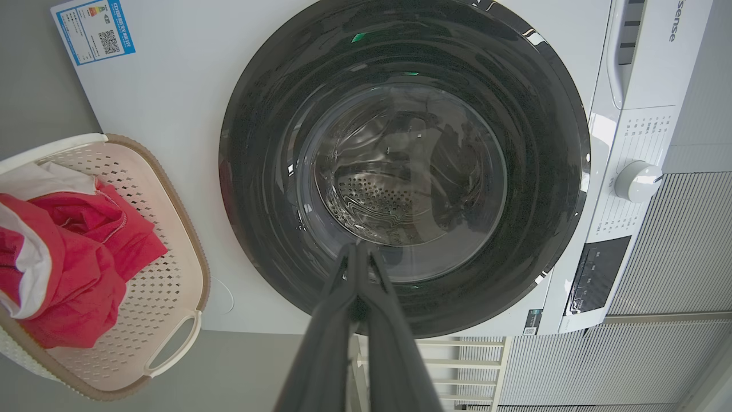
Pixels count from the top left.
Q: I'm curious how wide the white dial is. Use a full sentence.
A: For the white dial, the width is 5.0 centimeters.
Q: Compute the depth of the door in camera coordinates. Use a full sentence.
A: Looking through the camera, the door is about 40.4 centimeters away.
